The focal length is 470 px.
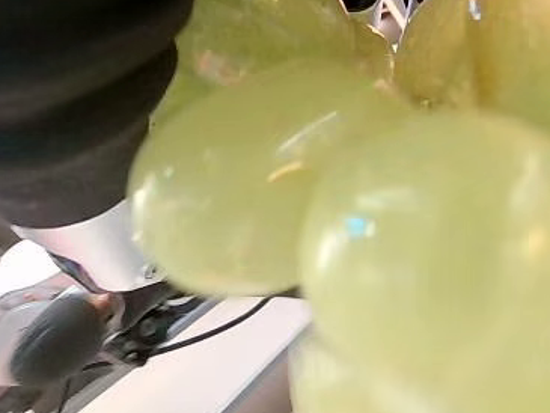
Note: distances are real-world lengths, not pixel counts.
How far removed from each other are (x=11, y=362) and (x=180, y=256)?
201mm

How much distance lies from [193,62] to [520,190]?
4.6cm

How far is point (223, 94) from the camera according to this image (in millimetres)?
64

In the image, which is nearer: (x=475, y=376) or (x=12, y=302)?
(x=475, y=376)

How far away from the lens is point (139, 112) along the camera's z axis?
66mm

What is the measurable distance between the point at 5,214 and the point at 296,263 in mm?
56

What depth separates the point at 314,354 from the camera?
0.068 m

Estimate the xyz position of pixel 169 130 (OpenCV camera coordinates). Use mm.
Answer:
(-14, -10, 66)

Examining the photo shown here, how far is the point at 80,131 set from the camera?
63 millimetres

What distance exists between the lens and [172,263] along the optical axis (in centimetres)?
6.9

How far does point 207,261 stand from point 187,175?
0.041 feet

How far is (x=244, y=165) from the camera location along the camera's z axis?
0.061 meters

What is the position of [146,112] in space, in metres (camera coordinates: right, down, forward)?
(-0.017, -0.013, 0.067)

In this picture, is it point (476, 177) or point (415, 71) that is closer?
point (476, 177)

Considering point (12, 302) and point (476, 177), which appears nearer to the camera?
point (476, 177)

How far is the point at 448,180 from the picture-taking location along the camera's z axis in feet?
0.167

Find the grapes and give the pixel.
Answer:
[457, 241]

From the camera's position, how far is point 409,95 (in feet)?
0.236
